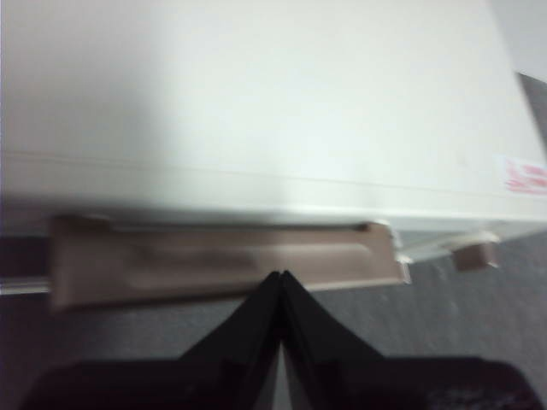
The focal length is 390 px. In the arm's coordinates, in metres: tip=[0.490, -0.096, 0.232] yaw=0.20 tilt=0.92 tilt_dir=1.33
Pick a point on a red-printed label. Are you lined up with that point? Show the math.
Red-printed label: pixel (523, 175)
Spot straight below the gripper: (143, 354)
Offset right in the picture ≈ 0.169 m
Offset up in the picture ≈ 0.092 m
Picture right, in the arm's axes = (cos(yaw), sin(yaw)) = (cos(0.20), sin(0.20)) = (0.980, 0.199)
Picture up, in the arm's axes = (-sin(yaw), cos(yaw)) = (-0.199, 0.980)
Move = offset right · picture right + offset up · picture up = 0.169 · (0.980, 0.199) + 0.092 · (-0.199, 0.980) = (0.147, 0.124) m
Target = tip + move = (0.490, -0.096) + (0.147, 0.124) = (0.637, 0.028) m
Length of the move = √(0.147² + 0.124²) = 0.192 m
Lined up (within 0.02 m)? 0.192 ≥ 0.02, so no
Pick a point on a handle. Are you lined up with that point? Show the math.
Handle: pixel (223, 267)
Spot straight below the gripper: (143, 354)
Offset right in the picture ≈ -0.015 m (as if seen from straight overhead; perspective puts the point's pixel right of the landing spot)
Offset up in the picture ≈ 0.012 m
Picture right, in the arm's axes = (cos(yaw), sin(yaw)) = (cos(0.20), sin(0.20)) = (0.980, 0.199)
Picture up, in the arm's axes = (-sin(yaw), cos(yaw)) = (-0.199, 0.980)
Move = offset right · picture right + offset up · picture up = -0.015 · (0.980, 0.199) + 0.012 · (-0.199, 0.980) = (-0.017, 0.009) m
Target = tip + move = (0.490, -0.096) + (-0.017, 0.009) = (0.473, -0.087) m
Length of the move = √((-0.017)² + 0.009²) = 0.019 m
Lined up (within 0.02 m)? 0.019 < 0.02, so yes
